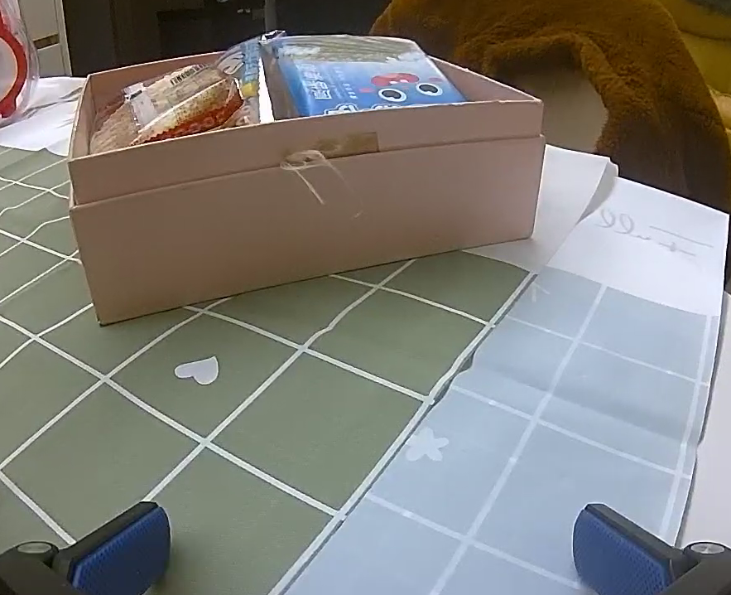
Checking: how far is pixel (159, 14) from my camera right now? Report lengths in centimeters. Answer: About 228.6 centimeters from the camera.
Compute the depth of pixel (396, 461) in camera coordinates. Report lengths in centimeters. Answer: It's roughly 17.4 centimeters from the lens.
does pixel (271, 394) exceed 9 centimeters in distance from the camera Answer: yes
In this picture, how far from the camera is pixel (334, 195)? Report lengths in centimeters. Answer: That's 23.9 centimeters.
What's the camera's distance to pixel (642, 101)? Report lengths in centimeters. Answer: About 56.0 centimeters from the camera.
